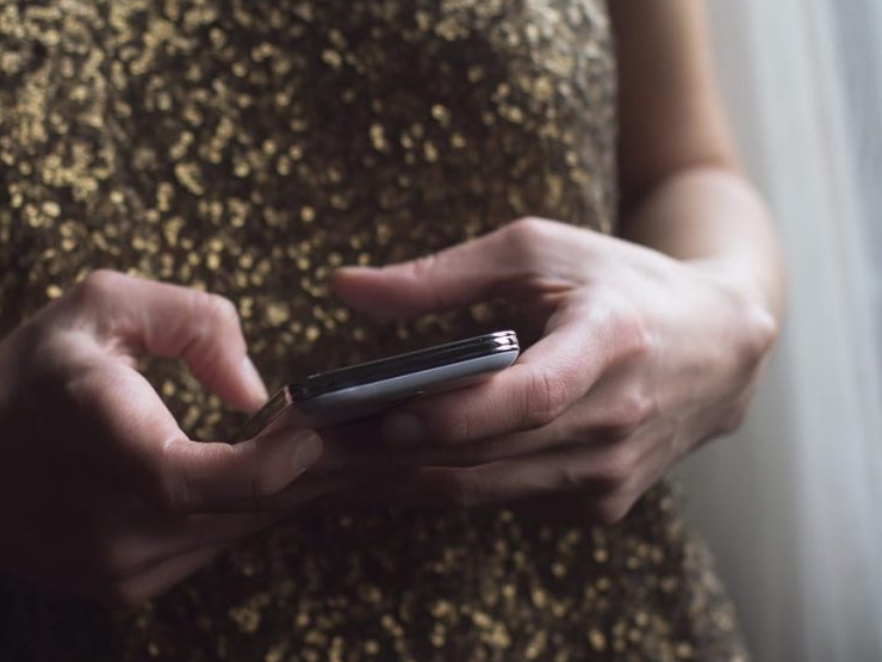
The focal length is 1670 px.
The distance from the camera to the smartphone is 67.2 cm.
